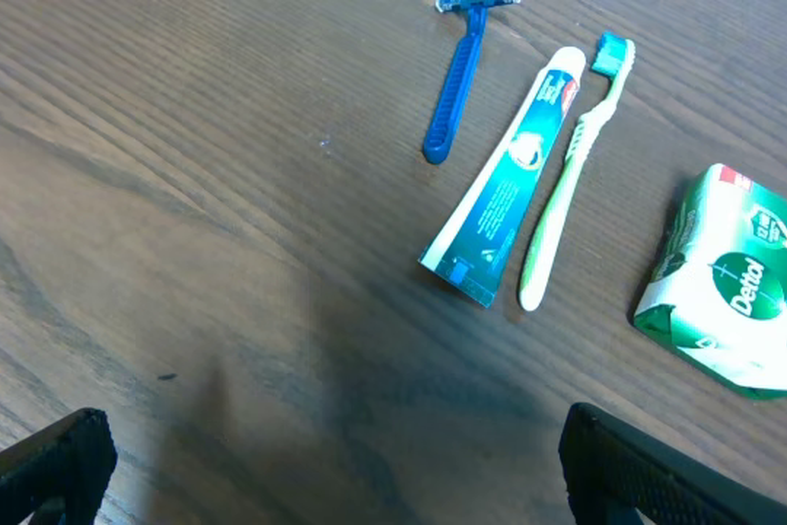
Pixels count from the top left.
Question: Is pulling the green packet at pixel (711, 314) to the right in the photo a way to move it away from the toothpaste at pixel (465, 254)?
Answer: yes

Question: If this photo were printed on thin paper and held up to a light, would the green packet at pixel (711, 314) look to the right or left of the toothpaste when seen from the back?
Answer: left

